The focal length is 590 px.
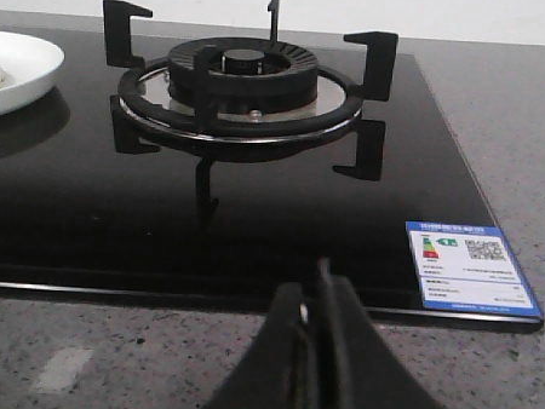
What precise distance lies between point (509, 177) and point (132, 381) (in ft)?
0.835

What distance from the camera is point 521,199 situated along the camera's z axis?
333 millimetres

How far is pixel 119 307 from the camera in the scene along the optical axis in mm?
241

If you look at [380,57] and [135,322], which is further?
[380,57]

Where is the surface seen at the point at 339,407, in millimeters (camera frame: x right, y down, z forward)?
(8, 24, 73)

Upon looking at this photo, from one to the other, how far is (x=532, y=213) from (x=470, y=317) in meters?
0.114

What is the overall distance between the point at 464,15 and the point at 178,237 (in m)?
0.520

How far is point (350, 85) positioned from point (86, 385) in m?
0.306

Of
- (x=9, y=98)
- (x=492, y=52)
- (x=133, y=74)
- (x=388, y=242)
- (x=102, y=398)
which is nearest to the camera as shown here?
(x=102, y=398)

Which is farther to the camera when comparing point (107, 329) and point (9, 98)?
point (9, 98)

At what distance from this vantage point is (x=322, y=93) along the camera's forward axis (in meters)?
0.438

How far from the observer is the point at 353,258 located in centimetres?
26.6

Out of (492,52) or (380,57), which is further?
(492,52)

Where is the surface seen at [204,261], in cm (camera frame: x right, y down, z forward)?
(-2.9, 2.5, 26.2)

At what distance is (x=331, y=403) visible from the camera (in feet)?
0.283

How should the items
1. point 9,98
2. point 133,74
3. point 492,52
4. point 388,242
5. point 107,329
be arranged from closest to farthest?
point 107,329, point 388,242, point 9,98, point 133,74, point 492,52

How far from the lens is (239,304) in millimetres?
240

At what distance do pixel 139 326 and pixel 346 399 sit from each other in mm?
170

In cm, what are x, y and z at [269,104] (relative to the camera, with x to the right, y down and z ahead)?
(-0.2, -6.7, 39.7)

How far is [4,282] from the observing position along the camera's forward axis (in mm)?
247

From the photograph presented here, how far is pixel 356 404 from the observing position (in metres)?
0.072

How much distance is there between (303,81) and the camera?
409mm

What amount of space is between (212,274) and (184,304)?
20 mm
